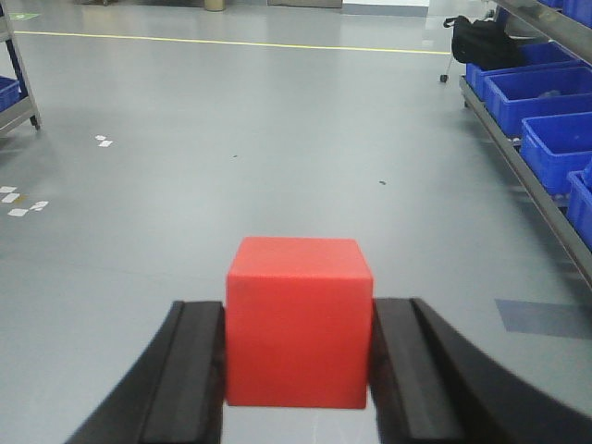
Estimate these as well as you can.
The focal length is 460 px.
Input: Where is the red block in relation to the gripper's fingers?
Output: The red block is between the gripper's two dark fingers.
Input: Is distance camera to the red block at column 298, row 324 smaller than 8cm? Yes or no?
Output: No
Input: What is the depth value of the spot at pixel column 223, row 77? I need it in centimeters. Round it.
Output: Looking through the camera, the spot at pixel column 223, row 77 is about 314cm away.
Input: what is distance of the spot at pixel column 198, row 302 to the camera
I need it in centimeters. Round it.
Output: Relative to the camera, the spot at pixel column 198, row 302 sits at a depth of 11cm.
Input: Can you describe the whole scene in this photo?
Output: A gripper with dark fingers has a red block between them, above a smooth grey floor. Blue bins sit on metal shelving along the right side, with a black bag-like item near the far end. A yellow line runs across the floor in the background, and part of another rack is visible on the left.
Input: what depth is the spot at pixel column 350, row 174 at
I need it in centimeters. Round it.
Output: The spot at pixel column 350, row 174 has a depth from the camera of 210cm.
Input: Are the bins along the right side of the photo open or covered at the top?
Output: Open at the top
